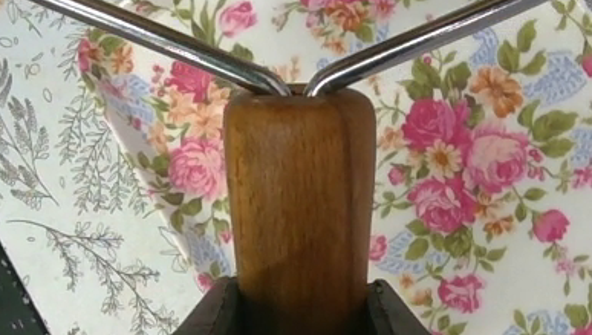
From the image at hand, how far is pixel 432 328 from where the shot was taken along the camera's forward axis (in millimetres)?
297

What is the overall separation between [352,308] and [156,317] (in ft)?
0.719

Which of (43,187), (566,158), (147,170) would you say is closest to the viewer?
(566,158)

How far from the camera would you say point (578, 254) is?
0.290 m

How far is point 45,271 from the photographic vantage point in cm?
33.8

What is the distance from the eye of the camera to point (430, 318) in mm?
297

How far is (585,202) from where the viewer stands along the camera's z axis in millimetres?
293

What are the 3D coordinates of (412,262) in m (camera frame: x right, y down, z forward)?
(0.054, 0.044, 0.302)

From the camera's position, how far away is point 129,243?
13.08 inches

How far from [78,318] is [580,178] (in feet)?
0.823

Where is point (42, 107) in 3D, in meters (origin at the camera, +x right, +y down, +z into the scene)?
(-0.133, -0.031, 0.352)

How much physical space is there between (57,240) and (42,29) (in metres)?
0.113

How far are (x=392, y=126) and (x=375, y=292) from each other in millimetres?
191

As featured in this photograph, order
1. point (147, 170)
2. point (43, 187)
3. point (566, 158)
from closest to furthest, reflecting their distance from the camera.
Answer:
point (566, 158), point (147, 170), point (43, 187)

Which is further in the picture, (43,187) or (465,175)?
(43,187)

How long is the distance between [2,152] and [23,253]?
55 mm

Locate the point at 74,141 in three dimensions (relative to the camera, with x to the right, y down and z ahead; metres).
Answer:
(-0.115, -0.013, 0.346)

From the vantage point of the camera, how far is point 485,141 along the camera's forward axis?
30.5 cm

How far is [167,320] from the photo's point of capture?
0.323m

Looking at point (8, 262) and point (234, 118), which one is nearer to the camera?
point (234, 118)

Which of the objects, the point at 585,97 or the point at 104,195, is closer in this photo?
the point at 585,97

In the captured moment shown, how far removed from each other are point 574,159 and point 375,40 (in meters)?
0.108

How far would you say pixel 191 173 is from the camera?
329 millimetres
